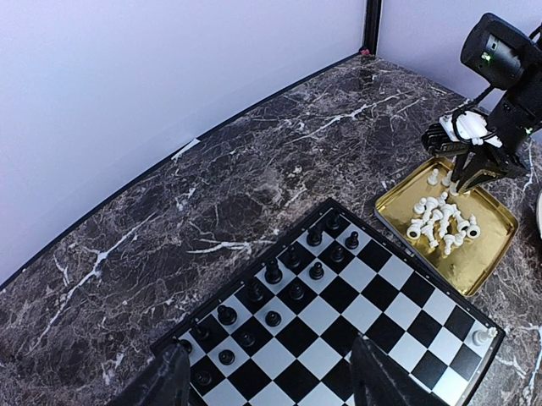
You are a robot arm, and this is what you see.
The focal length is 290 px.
deeper of the spot at pixel column 448, row 385 and the spot at pixel column 419, row 194:
the spot at pixel column 419, row 194
additional distance the spot at pixel column 413, row 155 beyond the spot at pixel column 173, row 259:
2.8 inches
less depth (the spot at pixel column 412, row 118 vs the spot at pixel column 60, row 359):
the spot at pixel column 60, row 359
range to the spot at pixel column 333, row 84:
22.3 inches
distance from the spot at pixel column 412, row 118 to the spot at pixel column 448, row 385:
17.4 inches
